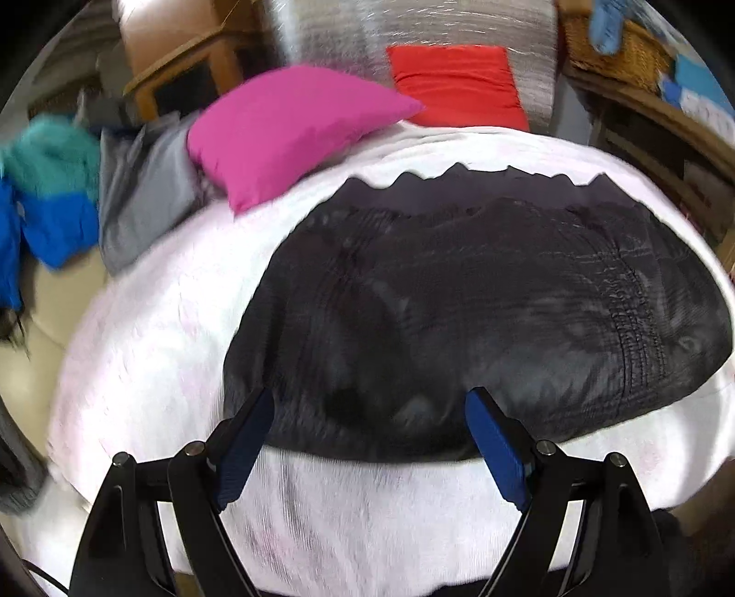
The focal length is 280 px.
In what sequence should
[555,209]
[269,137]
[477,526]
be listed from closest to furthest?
[477,526]
[555,209]
[269,137]

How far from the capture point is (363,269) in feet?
0.649

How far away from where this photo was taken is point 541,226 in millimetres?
188

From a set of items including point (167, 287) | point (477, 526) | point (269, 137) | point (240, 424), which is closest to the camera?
point (240, 424)

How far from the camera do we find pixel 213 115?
1.304ft

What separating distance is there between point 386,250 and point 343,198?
12.4cm

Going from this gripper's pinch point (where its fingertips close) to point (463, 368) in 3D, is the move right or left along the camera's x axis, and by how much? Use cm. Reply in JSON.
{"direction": "right", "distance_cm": 4.8}

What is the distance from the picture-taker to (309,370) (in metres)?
0.153

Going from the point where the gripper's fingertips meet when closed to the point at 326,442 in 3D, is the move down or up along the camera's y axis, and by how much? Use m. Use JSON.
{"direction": "down", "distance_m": 0.035}

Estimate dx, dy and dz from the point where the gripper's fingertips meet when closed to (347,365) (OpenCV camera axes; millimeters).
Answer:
(-10, -8, 18)

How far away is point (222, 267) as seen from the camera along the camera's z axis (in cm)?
32.1

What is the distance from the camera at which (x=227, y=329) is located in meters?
0.254

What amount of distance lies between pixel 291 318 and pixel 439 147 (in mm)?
483

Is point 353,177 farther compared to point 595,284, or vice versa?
point 353,177

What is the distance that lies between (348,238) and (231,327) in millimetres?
143

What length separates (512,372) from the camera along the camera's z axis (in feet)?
0.407

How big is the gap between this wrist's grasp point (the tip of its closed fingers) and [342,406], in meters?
0.019

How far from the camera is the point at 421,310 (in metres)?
0.158

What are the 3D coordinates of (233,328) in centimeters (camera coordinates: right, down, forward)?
(-13.0, 1.3, 25.3)

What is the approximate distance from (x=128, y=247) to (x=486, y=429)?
610mm

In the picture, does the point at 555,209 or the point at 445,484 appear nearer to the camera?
the point at 445,484

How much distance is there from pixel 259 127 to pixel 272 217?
0.603 ft

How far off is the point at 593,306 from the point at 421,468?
0.485ft

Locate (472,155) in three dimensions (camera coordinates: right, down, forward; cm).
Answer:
(19.5, -29.3, 43.3)

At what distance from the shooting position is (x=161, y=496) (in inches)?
2.15

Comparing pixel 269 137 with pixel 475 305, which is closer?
pixel 475 305

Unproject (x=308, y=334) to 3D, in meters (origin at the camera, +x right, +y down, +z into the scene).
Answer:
(-0.035, 0.011, 0.166)
